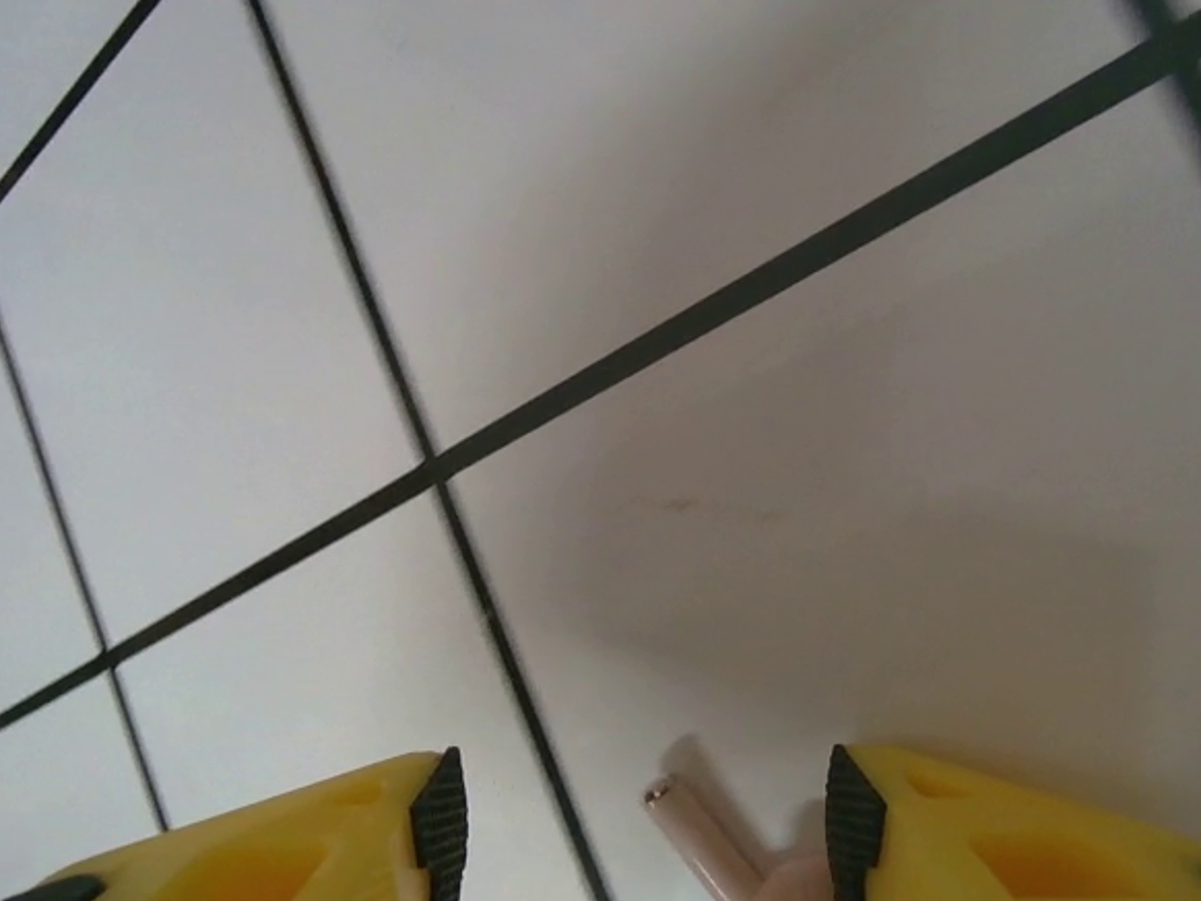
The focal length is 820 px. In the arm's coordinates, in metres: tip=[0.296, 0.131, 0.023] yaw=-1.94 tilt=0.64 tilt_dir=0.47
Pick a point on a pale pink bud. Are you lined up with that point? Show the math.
Pale pink bud: pixel (735, 864)
Spot straight below the gripper: (696, 750)
Gap right in the picture ≈ 0.004 m
Gap up in the picture ≈ -0.014 m
Picture right, in the arm's axes = (cos(yaw), sin(yaw)) = (cos(-1.94), sin(-1.94)) = (-0.361, -0.933)
Picture up, in the arm's axes = (-sin(yaw), cos(yaw)) = (0.933, -0.361)
Move = gap right · picture right + gap up · picture up = 0.004 · (-0.361, -0.933) + (-0.014) · (0.933, -0.361) = (-0.015, 0.001) m
New position = tip + move = (0.296, 0.131) + (-0.015, 0.001) = (0.281, 0.132) m
Length of the move = √((-0.015)² + 0.001²) = 0.015 m
Lined up (within 0.02 m)? 0.015 < 0.02, so yes
